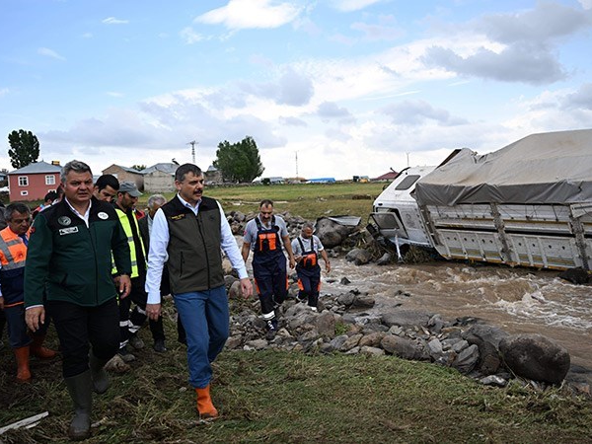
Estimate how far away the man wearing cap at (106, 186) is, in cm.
554.3
